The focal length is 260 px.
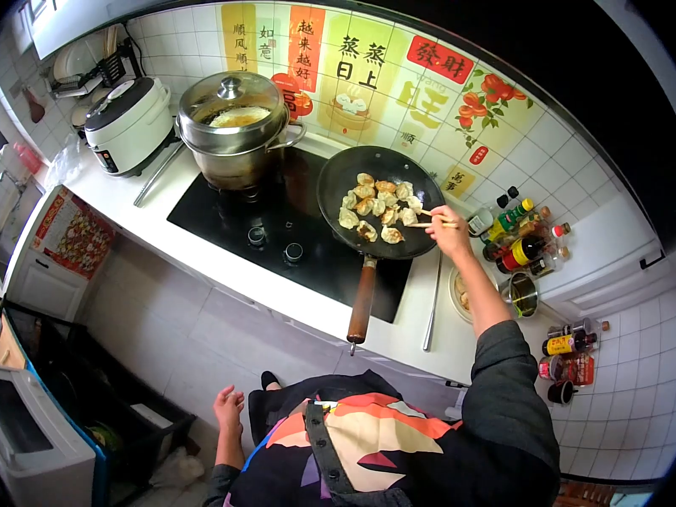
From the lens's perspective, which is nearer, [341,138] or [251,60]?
[251,60]

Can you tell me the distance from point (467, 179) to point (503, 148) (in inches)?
6.76

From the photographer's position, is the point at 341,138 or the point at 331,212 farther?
the point at 341,138

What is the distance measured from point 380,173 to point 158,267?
1.331m

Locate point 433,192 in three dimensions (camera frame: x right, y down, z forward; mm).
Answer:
(250, -159, 634)

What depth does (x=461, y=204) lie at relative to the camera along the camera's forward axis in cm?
79.6

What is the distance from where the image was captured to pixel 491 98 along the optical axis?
1.459ft

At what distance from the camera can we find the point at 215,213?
2.801 feet

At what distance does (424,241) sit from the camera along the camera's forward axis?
65.2 centimetres

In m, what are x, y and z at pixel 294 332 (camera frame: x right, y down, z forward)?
(-0.200, 0.365, 1.162)

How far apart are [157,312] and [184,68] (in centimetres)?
120.3

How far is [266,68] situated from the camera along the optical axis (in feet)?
1.932

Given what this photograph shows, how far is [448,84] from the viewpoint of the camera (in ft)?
1.543

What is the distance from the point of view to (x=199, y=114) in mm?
564

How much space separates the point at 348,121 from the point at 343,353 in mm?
1020

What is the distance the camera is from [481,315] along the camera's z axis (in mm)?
393

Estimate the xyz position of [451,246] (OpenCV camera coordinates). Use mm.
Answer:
(207, -14, 441)

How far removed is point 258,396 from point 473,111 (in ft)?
3.213

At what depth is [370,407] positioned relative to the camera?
0.301 meters

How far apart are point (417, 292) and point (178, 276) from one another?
1185 mm
